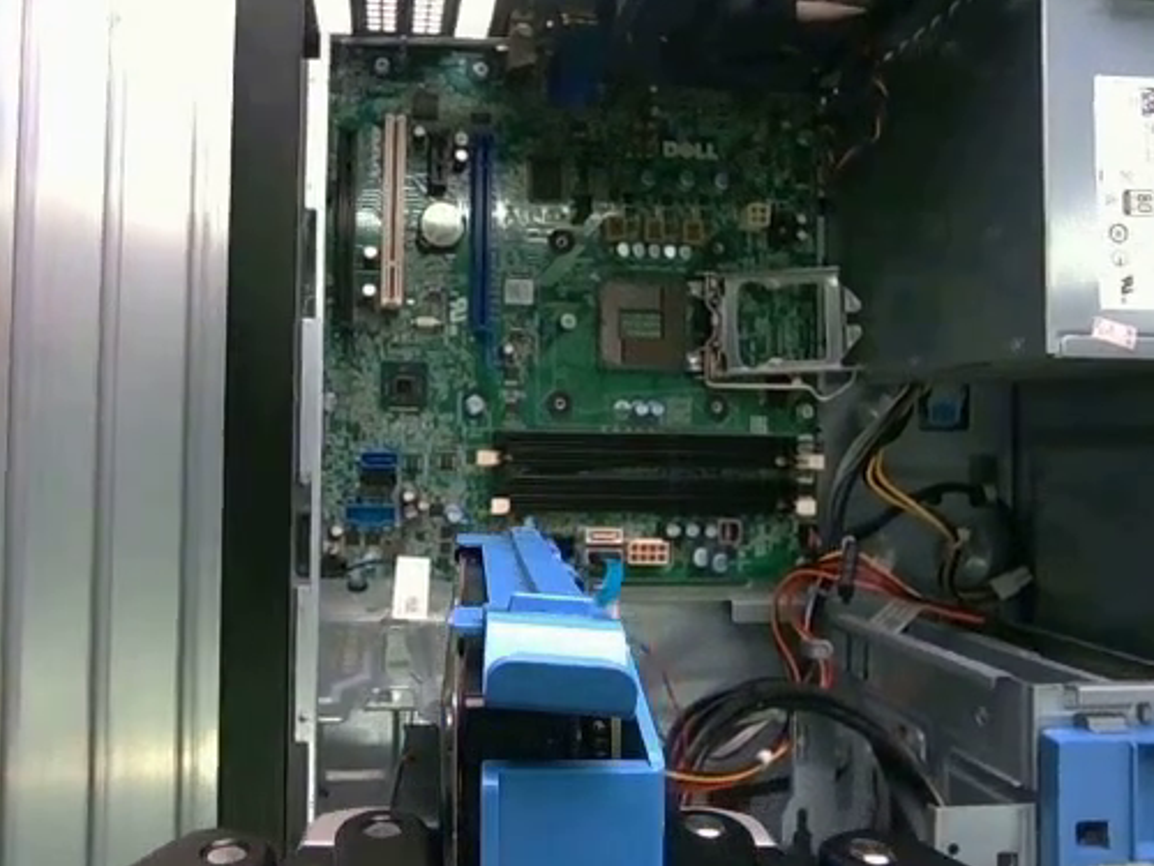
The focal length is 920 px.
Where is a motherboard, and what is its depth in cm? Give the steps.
Pixel: (589, 303)
Edge pixels: (577, 562), (590, 100)
Apparent size = √((590 − 577)² + (562 − 100)²) = 462 px
Physical size ≈ 21.5 cm
Depth = focal length × physical size / apparent size = 920 × 21.5 / 462 = 42.8 cm
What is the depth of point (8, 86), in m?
0.419
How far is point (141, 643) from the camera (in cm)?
41.8
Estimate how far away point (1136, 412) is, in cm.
37.5
